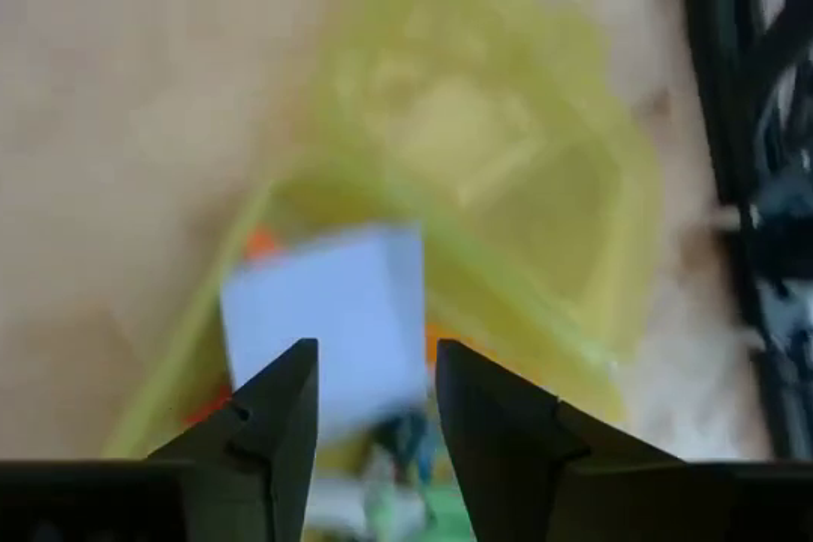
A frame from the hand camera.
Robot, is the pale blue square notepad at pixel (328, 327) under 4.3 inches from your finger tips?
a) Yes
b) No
a
